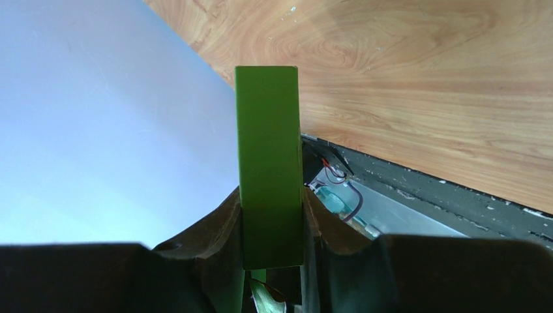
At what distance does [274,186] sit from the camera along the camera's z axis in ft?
0.366

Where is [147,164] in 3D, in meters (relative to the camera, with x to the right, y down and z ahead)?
(-0.339, 0.026, 0.751)

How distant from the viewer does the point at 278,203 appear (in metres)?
0.112

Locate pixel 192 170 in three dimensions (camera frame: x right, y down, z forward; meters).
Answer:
(-0.230, 0.044, 0.796)

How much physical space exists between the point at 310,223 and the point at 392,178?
328 millimetres

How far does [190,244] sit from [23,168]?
0.825 m

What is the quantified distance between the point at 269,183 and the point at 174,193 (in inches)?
29.39

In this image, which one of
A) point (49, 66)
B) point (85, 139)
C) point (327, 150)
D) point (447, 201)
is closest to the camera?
point (447, 201)

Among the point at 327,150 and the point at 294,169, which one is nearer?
the point at 294,169

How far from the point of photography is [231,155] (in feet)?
2.703

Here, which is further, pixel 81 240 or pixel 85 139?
pixel 81 240

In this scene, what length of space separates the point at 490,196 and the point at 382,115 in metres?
0.113

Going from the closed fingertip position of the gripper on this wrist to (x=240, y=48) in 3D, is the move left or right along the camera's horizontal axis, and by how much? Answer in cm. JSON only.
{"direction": "left", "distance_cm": 4.2}

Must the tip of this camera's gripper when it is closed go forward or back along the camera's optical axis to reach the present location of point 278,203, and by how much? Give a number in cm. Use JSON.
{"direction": "back", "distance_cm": 3.8}

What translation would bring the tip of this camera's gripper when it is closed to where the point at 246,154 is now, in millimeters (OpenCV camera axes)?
(-5, -18, -38)

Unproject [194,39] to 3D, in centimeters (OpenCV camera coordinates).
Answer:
(-16.3, -23.6, 57.0)

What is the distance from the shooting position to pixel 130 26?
2.156 ft

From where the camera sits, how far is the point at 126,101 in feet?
2.281

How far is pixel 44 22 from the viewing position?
0.603 meters

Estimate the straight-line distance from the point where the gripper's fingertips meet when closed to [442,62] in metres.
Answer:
0.122

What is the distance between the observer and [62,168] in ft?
2.252

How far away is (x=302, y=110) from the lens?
1.417 ft

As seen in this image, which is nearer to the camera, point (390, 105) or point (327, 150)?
point (390, 105)

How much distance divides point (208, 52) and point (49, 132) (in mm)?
435

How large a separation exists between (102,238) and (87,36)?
0.519m

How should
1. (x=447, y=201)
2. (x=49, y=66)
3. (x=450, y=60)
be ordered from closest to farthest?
(x=450, y=60), (x=447, y=201), (x=49, y=66)

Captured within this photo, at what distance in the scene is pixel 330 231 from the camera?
8.1cm
